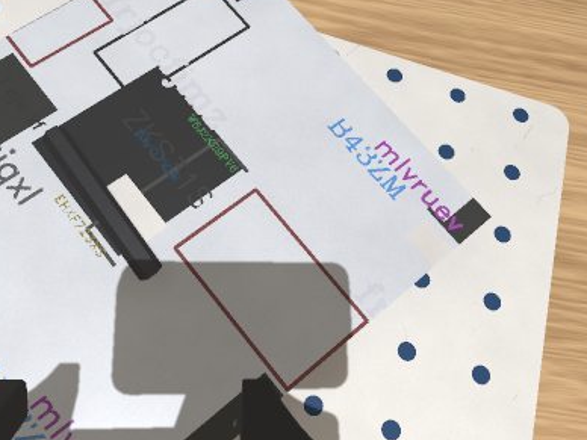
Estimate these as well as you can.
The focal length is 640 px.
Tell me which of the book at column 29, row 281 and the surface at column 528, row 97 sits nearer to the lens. The book at column 29, row 281.
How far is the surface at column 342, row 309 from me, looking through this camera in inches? 8.4 inches.
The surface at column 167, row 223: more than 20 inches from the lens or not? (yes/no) No.
